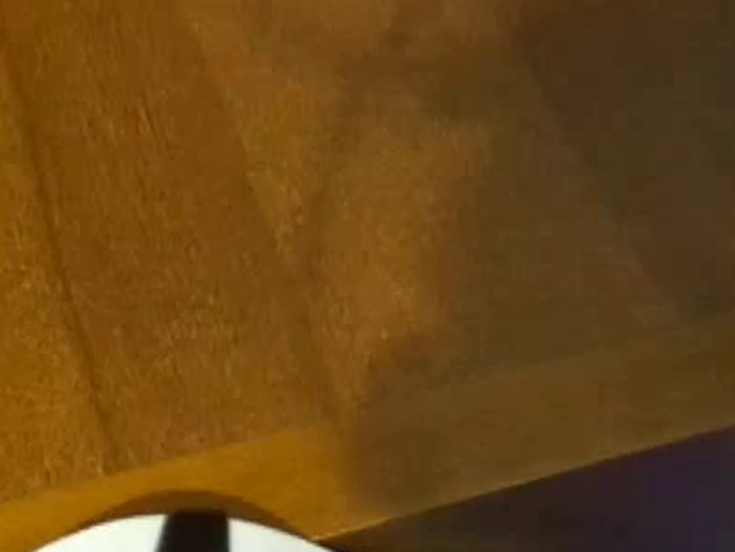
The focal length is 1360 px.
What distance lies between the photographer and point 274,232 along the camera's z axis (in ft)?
1.227

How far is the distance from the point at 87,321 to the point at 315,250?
0.064 metres

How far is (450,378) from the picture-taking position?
34.1 centimetres

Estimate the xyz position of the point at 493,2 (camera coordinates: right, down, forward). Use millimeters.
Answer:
(40, -86, 444)

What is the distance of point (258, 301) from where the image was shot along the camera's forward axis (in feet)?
1.172

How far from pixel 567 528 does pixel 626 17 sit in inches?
7.05

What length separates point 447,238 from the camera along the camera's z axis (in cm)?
37.5

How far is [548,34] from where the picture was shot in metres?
0.436

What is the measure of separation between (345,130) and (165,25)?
7.3 centimetres

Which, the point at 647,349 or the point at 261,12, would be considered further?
the point at 261,12

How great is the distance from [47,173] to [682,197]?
0.179 m

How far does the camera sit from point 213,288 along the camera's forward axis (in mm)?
360

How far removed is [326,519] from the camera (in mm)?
312

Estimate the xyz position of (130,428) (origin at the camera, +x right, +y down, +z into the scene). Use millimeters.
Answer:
(-58, 37, 329)

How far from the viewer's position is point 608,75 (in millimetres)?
423

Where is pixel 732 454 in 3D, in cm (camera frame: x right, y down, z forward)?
(9.2, 4.6, 34.4)

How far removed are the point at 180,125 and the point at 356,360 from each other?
102 mm

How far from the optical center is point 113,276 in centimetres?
36.2

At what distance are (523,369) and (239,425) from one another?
7.3 cm
